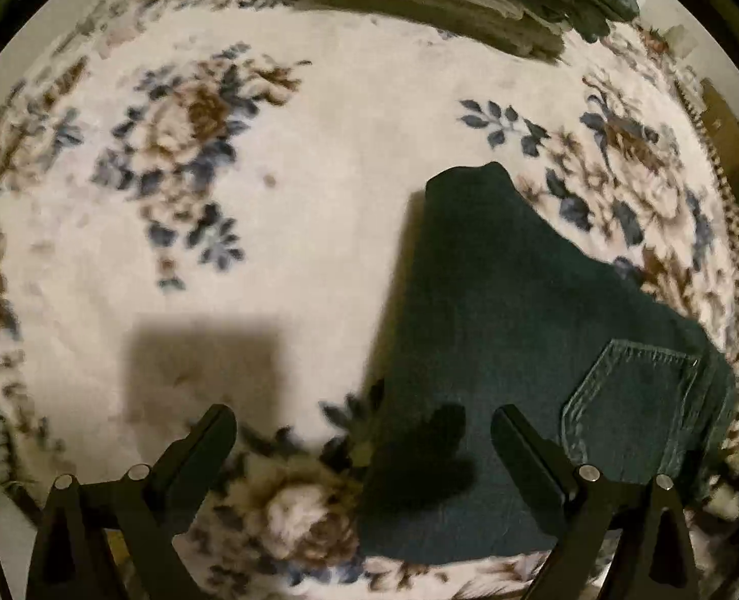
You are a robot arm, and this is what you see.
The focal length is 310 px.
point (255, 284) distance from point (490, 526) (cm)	18.7
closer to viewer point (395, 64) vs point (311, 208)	point (311, 208)
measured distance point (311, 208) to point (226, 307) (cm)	8.1
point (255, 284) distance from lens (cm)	17.8
